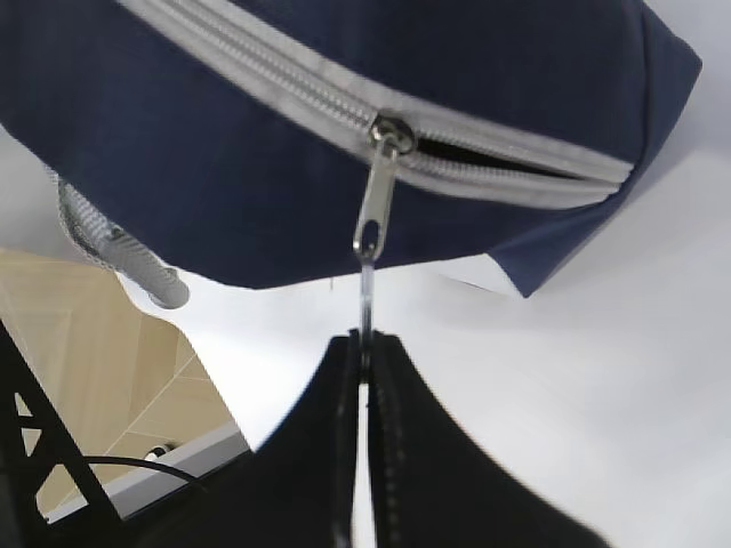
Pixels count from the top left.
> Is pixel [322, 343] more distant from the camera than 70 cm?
No
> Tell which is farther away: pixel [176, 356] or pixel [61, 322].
Given pixel [176, 356] and pixel [61, 322], the farther one from the lens is pixel [61, 322].
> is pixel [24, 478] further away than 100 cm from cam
No
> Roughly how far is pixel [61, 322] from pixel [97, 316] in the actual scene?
Pixel [61, 322] and pixel [97, 316] sit about 13.4 cm from each other.
